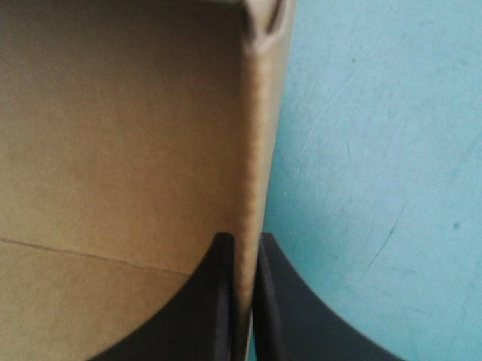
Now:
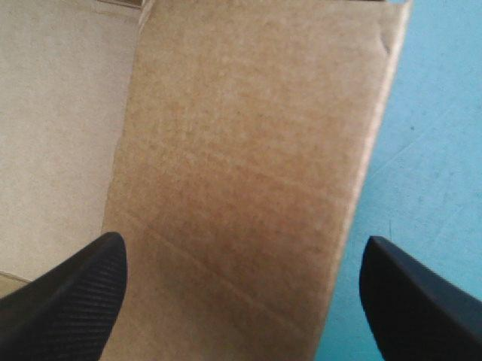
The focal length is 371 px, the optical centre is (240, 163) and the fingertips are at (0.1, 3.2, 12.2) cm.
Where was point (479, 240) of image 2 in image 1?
[424, 148]
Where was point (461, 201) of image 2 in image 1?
[402, 116]
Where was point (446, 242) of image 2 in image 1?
[397, 154]
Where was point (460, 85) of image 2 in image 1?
[385, 21]
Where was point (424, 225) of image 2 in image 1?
[376, 141]
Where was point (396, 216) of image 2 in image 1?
[352, 137]
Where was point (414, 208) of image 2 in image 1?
[366, 128]
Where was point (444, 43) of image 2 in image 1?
out of view
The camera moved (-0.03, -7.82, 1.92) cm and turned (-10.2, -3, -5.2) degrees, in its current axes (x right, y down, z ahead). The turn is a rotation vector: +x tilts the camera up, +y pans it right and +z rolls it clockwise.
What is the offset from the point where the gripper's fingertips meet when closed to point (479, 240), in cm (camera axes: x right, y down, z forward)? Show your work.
In image 1: (424, 148)
Lens distortion: small
Corrected for the turn = (424, 148) rotated by (10.2, 3, 5.2) degrees = (457, 98)
Disparity in y = 98 - 240 = -142 px
Pixels from centre = 98 - 163 = -65 px
Depth = (focal length · move down - pixels from centre · move ahead) / disparity = (371 · (-7.82) - (-65) · 1.92) / (-142) = (-2901.22 - (-124.8)) / (-142) = -2776.42 / (-142) = 19.6 cm
Right of the camera = (x - centre x) · depth / focal length = (479 - 240) · 19.6 / 371 = 12.6 cm
Down from the camera = (y - centre y) · depth / focal length = (240 - 163) · 19.6 / 371 = 4.1 cm
From the fingertips = (right, down, depth) - fingertips = (12.6, 4.1, 19.6) - (0.1, 3.2, 12.2) = (12.5, 0.9, 7.4) cm
Between the fingers? no
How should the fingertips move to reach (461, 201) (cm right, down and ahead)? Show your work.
In image 1: (402, 116)
Lens distortion: small
Corrected for the turn = (402, 116) rotated by (10.2, 3, 5.2) degrees = (439, 62)
Disparity in y = 62 - 201 = -139 px
Pixels from centre = 62 - 163 = -101 px
Depth = (focal length · move down - pixels from centre · move ahead) / disparity = (371 · (-7.82) - (-101) · 1.92) / (-139) = (-2901.22 - (-193.92)) / (-139) = -2707.3 / (-139) = 19.5 cm
Right of the camera = (x - centre x) · depth / focal length = (461 - 240) · 19.5 / 371 = 11.6 cm
Down from the camera = (y - centre y) · depth / focal length = (201 - 163) · 19.5 / 371 = 2.0 cm
From the fingertips = (right, down, depth) - fingertips = (11.6, 2.0, 19.5) - (0.1, 3.2, 12.2) = (11.5, -1.2, 7.3) cm
Between the fingers? no
